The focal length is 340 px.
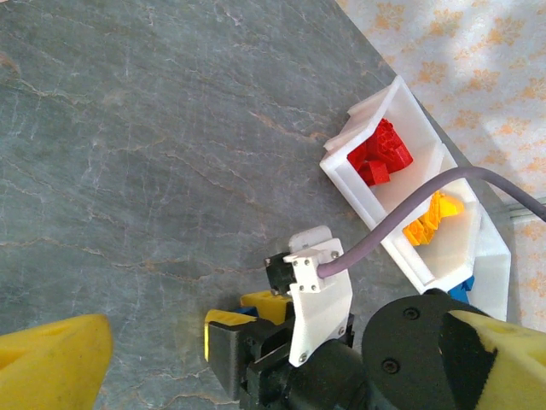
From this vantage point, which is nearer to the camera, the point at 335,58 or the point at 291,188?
the point at 291,188

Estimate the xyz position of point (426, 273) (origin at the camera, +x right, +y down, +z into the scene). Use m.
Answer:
(0.211, 0.090, 0.445)

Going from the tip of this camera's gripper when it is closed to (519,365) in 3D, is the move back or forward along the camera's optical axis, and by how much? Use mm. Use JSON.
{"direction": "back", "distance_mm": 29}

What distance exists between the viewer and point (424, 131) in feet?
1.560

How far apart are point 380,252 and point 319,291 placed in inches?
11.86

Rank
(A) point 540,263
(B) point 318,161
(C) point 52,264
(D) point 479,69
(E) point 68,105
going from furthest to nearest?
(A) point 540,263
(D) point 479,69
(B) point 318,161
(E) point 68,105
(C) point 52,264

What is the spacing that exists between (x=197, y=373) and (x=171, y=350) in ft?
0.101

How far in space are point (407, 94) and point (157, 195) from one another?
14.07 inches

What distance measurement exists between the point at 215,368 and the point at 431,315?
171 mm

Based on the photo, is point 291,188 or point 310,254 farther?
point 291,188

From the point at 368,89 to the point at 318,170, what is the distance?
0.720ft

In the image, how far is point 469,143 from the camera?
75.5cm

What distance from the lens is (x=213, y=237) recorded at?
1.018ft

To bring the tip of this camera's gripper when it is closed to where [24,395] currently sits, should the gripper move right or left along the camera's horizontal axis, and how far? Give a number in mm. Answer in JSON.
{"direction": "left", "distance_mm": 49}

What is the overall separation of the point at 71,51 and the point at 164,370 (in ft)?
0.868

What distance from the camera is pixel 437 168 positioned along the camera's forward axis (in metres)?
0.458

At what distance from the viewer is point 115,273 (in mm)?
252

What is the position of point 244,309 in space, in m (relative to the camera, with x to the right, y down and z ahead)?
(-0.022, 0.092, 0.298)

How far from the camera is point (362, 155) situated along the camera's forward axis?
1.467ft

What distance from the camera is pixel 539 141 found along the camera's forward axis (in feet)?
2.306

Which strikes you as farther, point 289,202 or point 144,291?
point 289,202

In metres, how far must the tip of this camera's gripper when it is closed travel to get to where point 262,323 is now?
0.147

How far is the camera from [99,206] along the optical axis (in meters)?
0.256

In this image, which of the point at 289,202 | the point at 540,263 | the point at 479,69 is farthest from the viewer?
the point at 540,263

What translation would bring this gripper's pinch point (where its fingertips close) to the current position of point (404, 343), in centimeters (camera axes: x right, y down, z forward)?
(5.4, 2.1, 4.0)

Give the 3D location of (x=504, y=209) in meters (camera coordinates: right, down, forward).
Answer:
(0.592, 0.010, 0.834)

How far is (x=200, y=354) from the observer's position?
277mm
